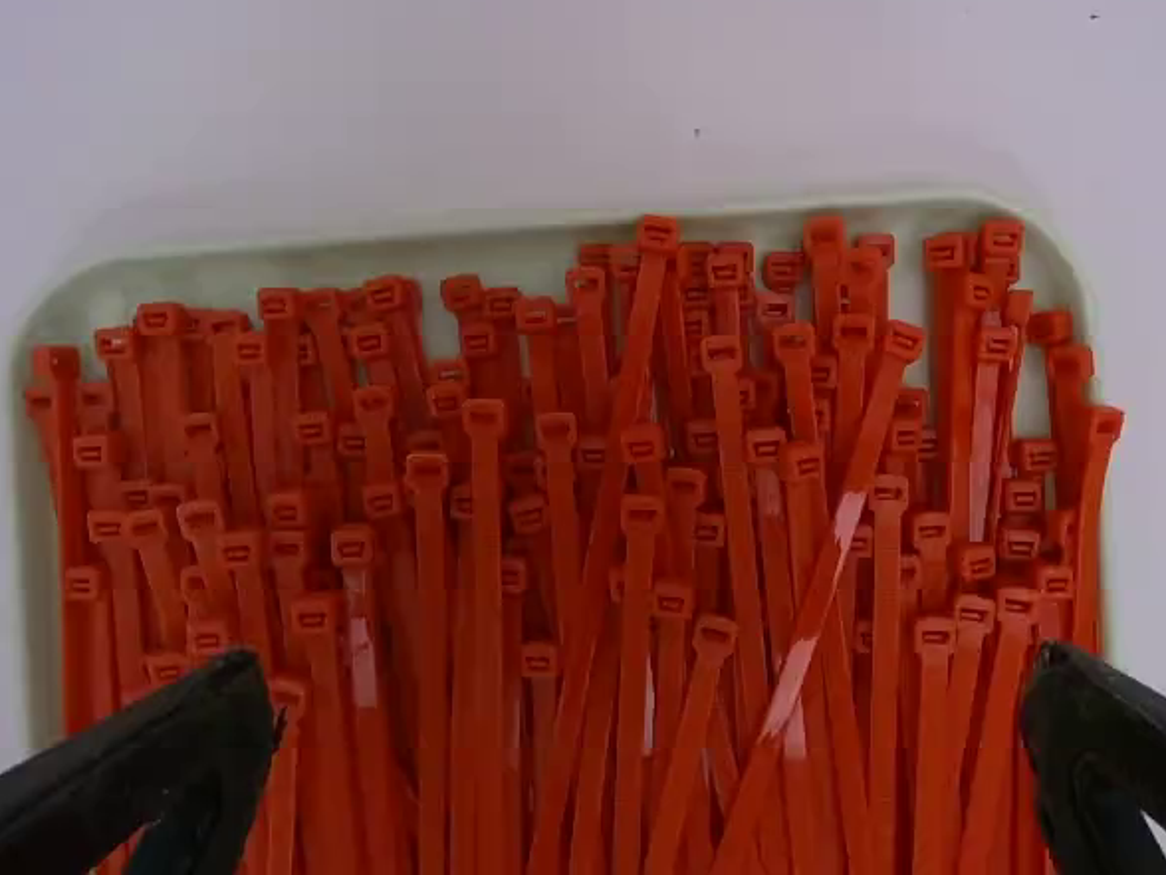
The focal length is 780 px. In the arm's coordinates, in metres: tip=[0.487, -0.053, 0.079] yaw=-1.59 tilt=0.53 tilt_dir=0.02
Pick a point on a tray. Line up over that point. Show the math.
Tray: at (234, 278)
Spot straight below the gripper: (655, 588)
Offset right in the picture ≈ -0.104 m
Offset up in the picture ≈ 0.073 m
Picture right, in the arm's axes = (cos(yaw), sin(yaw)) = (cos(-1.59), sin(-1.59)) = (-0.019, -1.000)
Picture up, in the arm's axes = (-sin(yaw), cos(yaw)) = (1.000, -0.019)
Move = offset right × picture right + offset up × picture up = -0.104 × (-0.019, -1.000) + 0.073 × (1.000, -0.019) = (0.075, 0.103) m
New position = tip + move = (0.487, -0.053) + (0.075, 0.103) = (0.562, 0.050) m
Distance to move = √(0.075² + 0.103²) = 0.127 m
Lined up before the move (within 0.02 m)? 0.127 ≥ 0.02, so no
